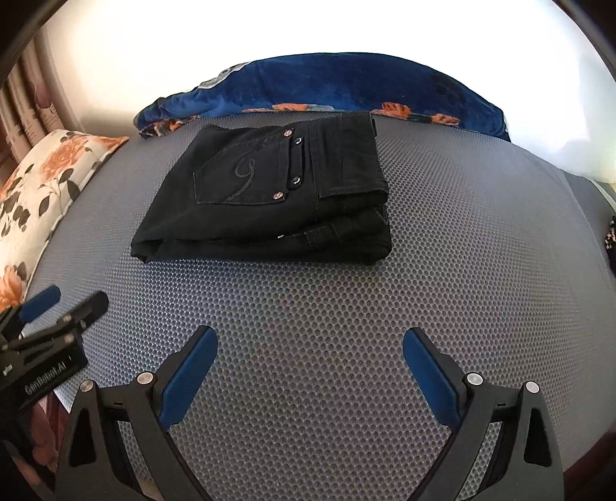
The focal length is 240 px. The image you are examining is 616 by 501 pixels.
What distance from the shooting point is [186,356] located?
0.080m

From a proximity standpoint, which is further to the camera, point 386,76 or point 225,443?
point 386,76

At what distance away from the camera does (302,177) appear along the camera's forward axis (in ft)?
0.755

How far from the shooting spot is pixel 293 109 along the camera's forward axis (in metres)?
0.376

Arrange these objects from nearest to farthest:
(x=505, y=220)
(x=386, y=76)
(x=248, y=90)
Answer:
(x=505, y=220) < (x=386, y=76) < (x=248, y=90)

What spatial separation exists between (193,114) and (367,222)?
0.479m

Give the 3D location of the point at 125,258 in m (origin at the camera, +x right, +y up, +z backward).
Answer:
(-0.236, 0.003, -0.237)

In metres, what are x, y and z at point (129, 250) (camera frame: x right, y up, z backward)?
(-0.234, 0.013, -0.244)

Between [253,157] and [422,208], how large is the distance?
207 mm

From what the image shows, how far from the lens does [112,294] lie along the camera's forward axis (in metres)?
0.211

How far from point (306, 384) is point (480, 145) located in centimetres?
46.9

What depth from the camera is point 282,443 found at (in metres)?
0.132

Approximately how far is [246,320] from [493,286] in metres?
0.235

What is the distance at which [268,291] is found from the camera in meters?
0.199

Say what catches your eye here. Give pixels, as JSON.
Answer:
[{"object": "grey mesh mattress", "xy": [308, 308]}]

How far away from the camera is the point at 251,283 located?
204mm

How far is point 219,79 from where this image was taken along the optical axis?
0.339 metres

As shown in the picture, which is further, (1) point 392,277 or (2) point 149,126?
(2) point 149,126
